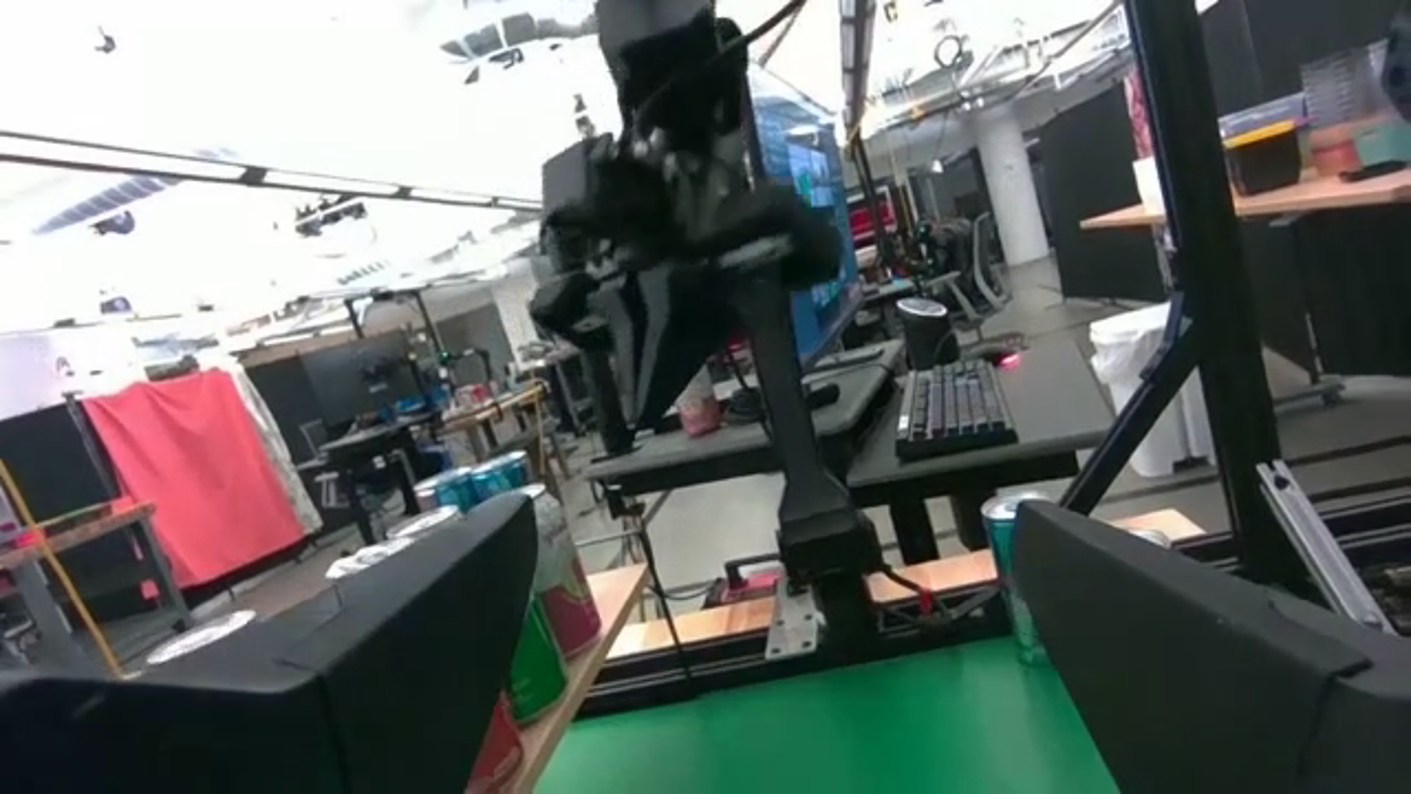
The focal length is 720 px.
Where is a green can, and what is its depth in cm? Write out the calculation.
Position in the image: (536, 671)
Edges: (537, 598), (537, 715)
Size in pixels = 715 - 598 = 117 px
True size ≈ 7.2 cm
Distance = focal length · true size / size in pixels = 720 · 7.2 / 117 = 44.3 cm
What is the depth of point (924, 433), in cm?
97.4
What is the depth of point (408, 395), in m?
3.991
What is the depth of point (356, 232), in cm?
473.6
